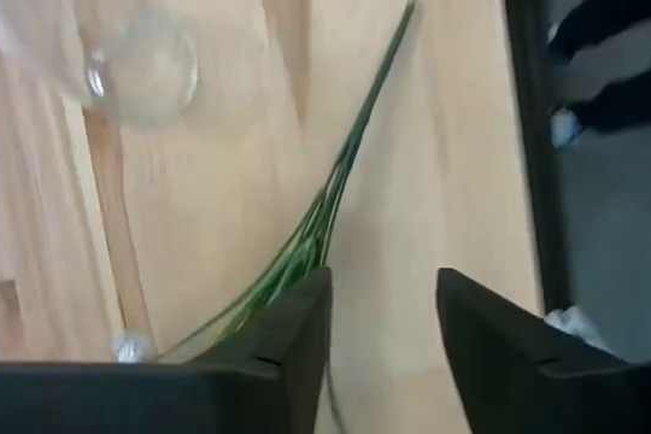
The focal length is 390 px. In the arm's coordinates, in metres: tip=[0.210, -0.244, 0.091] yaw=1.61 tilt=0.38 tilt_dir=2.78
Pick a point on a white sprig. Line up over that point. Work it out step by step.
White sprig: at (315, 229)
Spot straight below the gripper: (343, 255)
Error right in the image ≈ -0.015 m
Error up in the image ≈ 0.015 m
Image right, in the arm's axes = (cos(yaw), sin(yaw)) = (cos(1.61), sin(1.61)) = (-0.039, 0.999)
Image up, in the arm's axes = (-sin(yaw), cos(yaw)) = (-0.999, -0.039)
Move = error right · image right + error up · image up = -0.015 · (-0.039, 0.999) + 0.015 · (-0.999, -0.039) = (-0.014, -0.016) m
Target = tip + move = (0.210, -0.244) + (-0.014, -0.016) = (0.196, -0.260) m
Distance to move = √((-0.014)² + (-0.016)²) = 0.021 m
Already lined up (within 0.02 m)? 0.021 ≥ 0.02, so no
